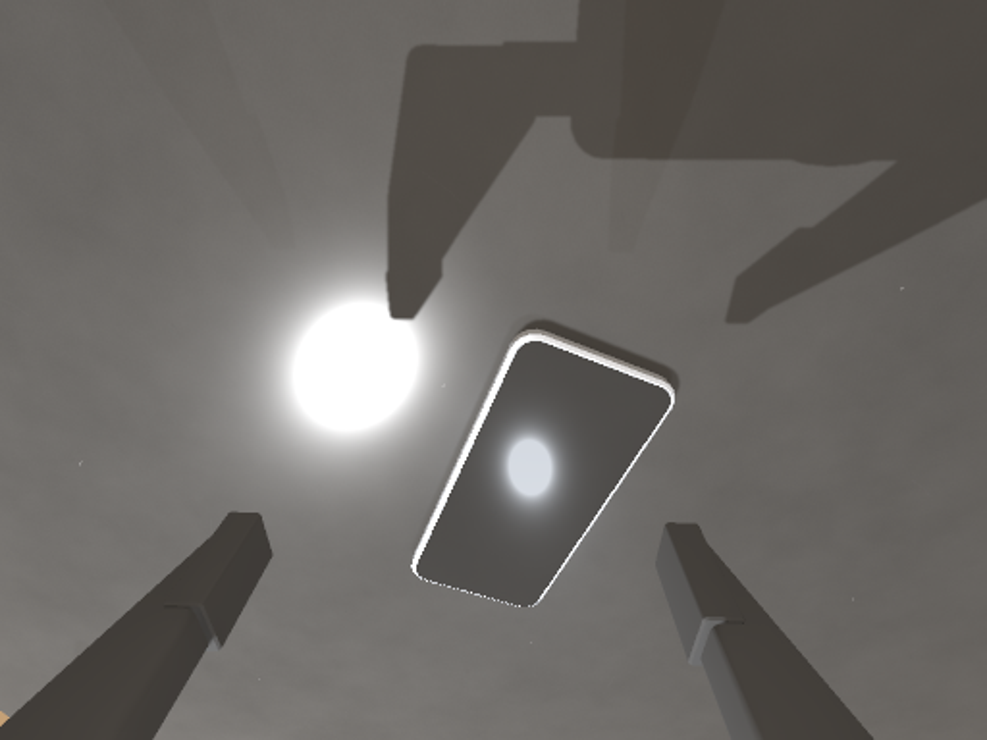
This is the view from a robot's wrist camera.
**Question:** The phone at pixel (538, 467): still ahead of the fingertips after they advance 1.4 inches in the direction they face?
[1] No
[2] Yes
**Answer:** 2

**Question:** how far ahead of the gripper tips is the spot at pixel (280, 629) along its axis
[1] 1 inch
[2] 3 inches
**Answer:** 2

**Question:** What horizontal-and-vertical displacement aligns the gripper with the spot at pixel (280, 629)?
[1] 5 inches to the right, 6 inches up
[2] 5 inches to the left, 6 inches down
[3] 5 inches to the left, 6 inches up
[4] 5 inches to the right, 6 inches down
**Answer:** 2

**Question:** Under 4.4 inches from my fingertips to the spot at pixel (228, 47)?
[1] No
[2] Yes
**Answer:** 1

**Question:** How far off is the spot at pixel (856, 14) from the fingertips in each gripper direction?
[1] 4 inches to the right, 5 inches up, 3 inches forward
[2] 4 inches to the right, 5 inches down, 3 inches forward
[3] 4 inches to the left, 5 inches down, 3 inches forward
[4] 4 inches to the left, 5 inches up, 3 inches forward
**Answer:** 1

